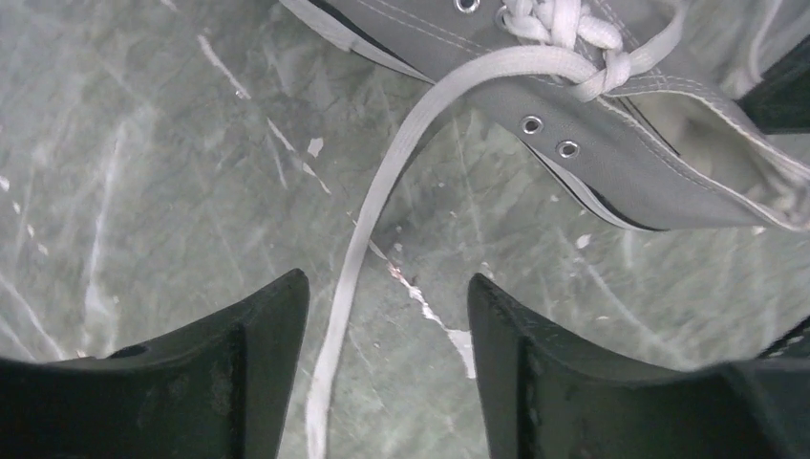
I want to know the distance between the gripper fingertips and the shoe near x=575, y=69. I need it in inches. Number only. 3.7
